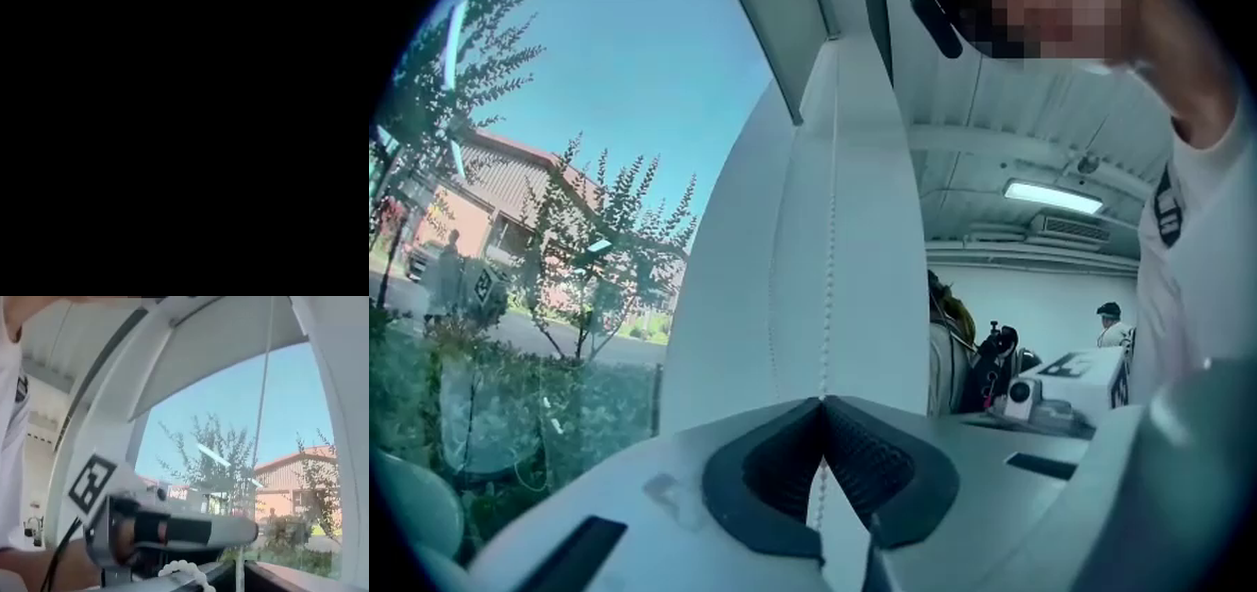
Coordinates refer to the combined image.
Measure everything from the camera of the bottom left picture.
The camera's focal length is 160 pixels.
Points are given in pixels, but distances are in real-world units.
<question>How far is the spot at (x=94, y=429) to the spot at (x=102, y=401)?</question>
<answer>Somewhere around 5.3 inches.</answer>
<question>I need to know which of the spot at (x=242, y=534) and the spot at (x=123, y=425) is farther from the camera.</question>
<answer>The farther one is the spot at (x=123, y=425).</answer>
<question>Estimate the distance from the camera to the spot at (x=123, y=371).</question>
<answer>32.8 inches from the camera.</answer>
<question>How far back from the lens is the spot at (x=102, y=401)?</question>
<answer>Looks like 29.1 inches.</answer>
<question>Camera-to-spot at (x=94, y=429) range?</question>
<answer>Maybe 27.2 inches.</answer>
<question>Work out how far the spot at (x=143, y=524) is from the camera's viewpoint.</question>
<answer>5.1 inches or so.</answer>
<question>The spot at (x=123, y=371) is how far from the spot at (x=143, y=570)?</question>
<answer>Around 34.9 inches.</answer>
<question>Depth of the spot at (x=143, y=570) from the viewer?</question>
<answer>I'd estimate 5.3 inches.</answer>
